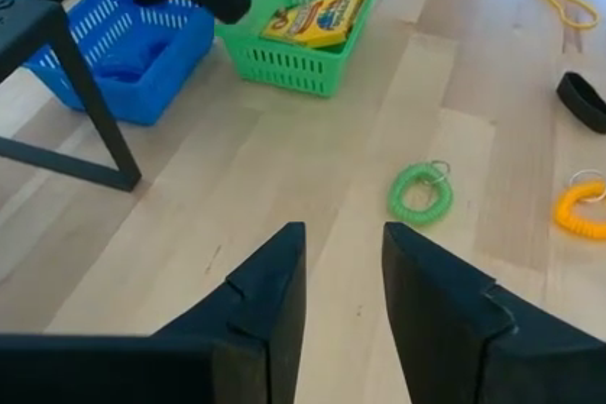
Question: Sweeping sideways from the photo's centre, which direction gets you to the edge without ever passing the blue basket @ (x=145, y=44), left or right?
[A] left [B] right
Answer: B

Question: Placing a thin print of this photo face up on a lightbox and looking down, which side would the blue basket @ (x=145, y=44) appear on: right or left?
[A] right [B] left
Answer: B

